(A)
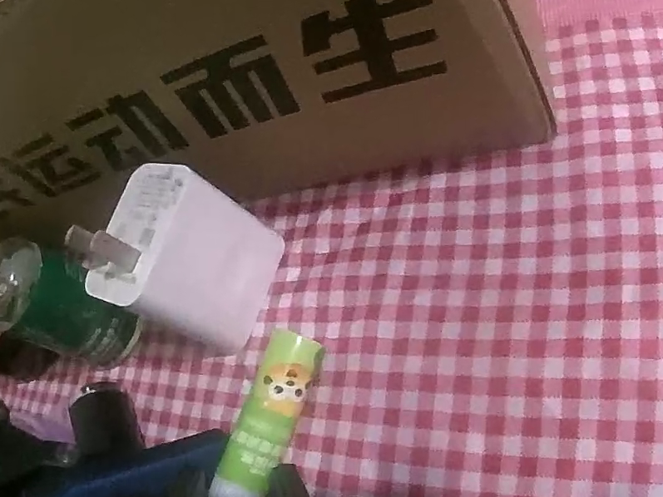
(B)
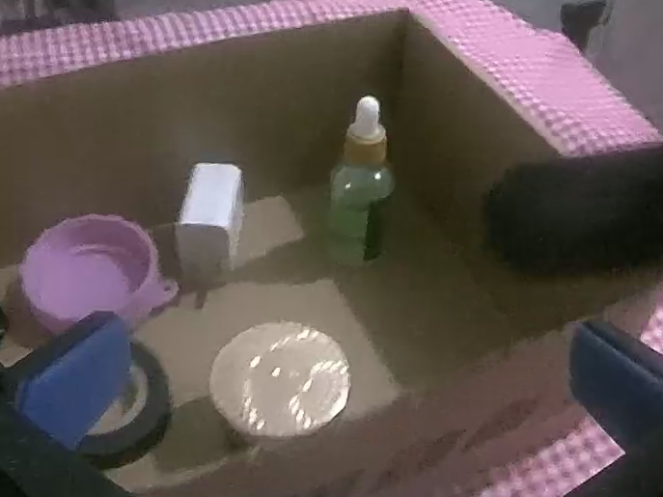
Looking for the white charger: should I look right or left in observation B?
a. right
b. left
b.
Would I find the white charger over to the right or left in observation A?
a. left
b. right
a.
